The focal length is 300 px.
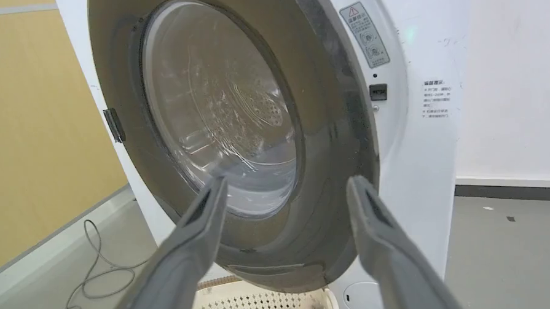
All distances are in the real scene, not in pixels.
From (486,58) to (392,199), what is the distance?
59.2 centimetres

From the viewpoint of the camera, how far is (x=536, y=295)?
60.0 cm

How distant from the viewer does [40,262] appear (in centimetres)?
100.7

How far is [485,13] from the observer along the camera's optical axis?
736 millimetres

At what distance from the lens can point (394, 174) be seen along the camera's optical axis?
0.433 m

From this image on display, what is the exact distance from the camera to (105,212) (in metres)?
1.236

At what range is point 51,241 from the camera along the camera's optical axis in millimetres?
1045

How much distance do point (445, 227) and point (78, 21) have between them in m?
0.691

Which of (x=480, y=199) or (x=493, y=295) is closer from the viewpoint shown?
(x=493, y=295)

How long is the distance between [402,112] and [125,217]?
1.185m

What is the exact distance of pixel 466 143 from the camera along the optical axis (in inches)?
34.48

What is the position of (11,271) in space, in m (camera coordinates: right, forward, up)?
(-0.842, 0.933, -0.375)

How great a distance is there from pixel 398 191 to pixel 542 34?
0.646 m

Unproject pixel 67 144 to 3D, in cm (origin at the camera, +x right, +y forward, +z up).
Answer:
(-75.4, 110.0, 3.6)

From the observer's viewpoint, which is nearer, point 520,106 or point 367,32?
point 367,32

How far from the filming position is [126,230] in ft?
3.766

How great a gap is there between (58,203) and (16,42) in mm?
543

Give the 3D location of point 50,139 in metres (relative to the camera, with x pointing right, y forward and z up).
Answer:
(-0.777, 1.048, 0.051)

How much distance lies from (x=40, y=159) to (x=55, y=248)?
320mm

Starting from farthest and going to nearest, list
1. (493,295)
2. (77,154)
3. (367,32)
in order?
(77,154) > (493,295) > (367,32)

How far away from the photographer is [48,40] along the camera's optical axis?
1.033 meters

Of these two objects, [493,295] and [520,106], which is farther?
[520,106]

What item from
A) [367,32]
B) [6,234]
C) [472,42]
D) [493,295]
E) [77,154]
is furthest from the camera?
[77,154]
